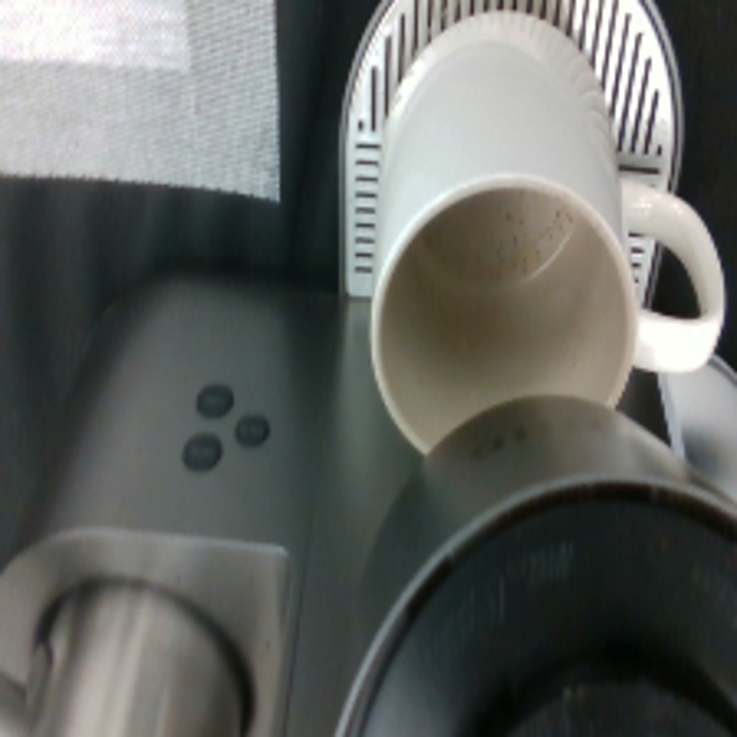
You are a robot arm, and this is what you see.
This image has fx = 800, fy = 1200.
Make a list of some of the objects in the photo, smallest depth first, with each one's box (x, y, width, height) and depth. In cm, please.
- metal drip tray: [342, 0, 342, 303]; 33.4 cm
- white mug: [372, 13, 352, 438]; 37.5 cm
- white cloth: [0, 0, 280, 201]; 38.7 cm

